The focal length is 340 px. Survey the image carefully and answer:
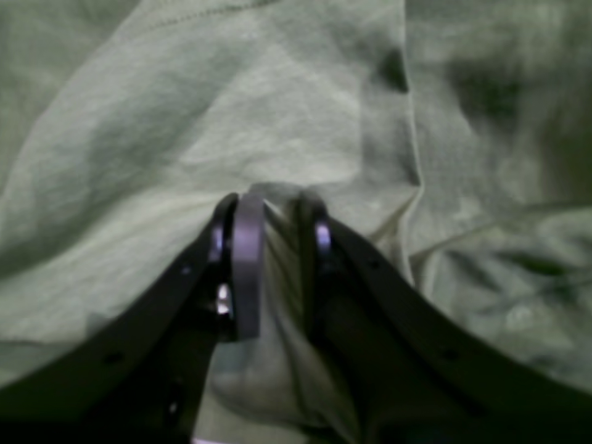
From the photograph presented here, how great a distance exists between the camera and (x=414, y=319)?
0.06m

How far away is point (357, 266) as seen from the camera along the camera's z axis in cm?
7.9

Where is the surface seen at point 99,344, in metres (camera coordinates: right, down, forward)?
(-0.034, 0.021, 0.057)

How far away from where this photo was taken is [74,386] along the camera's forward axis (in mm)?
48

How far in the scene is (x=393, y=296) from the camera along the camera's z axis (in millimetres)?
70

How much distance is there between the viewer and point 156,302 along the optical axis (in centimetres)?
6.8

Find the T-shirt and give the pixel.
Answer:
(127,124)

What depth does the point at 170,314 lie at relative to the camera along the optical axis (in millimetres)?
64

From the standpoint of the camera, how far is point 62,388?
0.05m

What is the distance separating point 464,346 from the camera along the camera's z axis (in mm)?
59

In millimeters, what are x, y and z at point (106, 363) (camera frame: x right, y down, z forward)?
(-31, 23, 53)
